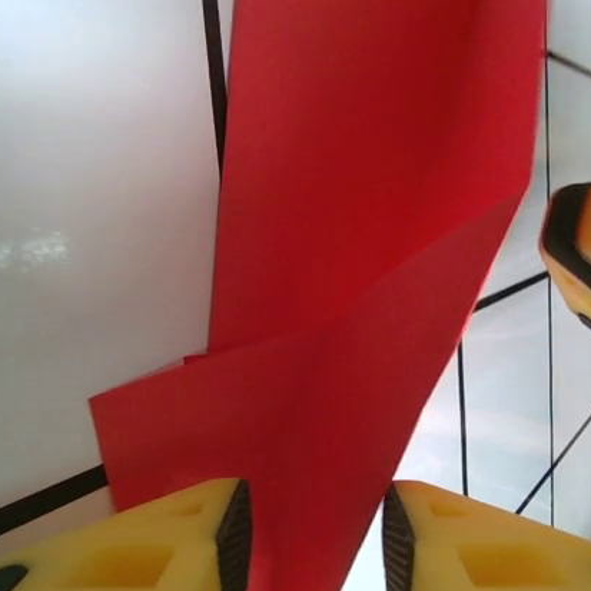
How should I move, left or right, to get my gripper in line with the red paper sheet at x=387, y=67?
Right.

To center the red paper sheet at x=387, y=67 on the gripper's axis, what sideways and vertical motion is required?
18 mm right and 61 mm up.

